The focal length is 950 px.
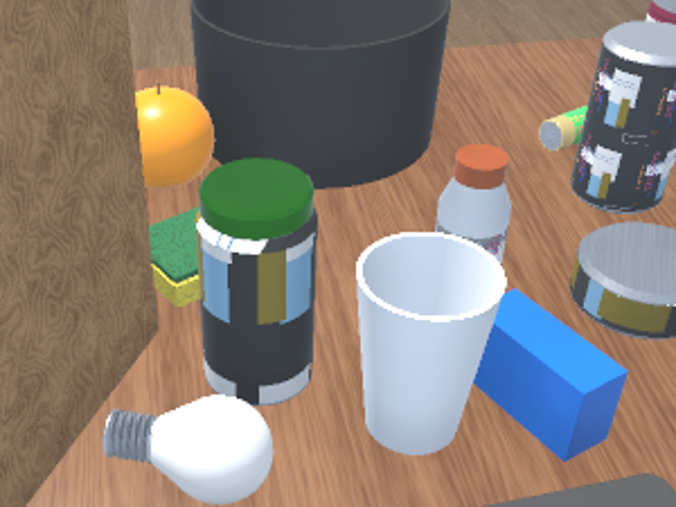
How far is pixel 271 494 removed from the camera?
1.607 feet

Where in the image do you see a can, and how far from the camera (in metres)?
[636, 116], 0.671 metres

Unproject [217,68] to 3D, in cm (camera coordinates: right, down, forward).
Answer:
(-9.0, -13.7, 70.7)

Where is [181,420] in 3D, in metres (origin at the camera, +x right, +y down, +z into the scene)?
(-0.078, 0.083, 0.463)

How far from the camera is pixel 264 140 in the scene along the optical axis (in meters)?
0.716

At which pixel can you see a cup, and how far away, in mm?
(422, 350), 462 mm

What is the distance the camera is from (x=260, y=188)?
1.586 feet

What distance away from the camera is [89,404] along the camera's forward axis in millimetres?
519

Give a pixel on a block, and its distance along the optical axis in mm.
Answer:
(548, 377), 508 mm

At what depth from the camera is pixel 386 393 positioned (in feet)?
1.616

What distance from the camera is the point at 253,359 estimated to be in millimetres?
512

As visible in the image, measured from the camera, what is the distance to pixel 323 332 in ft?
1.960

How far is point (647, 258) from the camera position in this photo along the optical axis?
2.020 ft
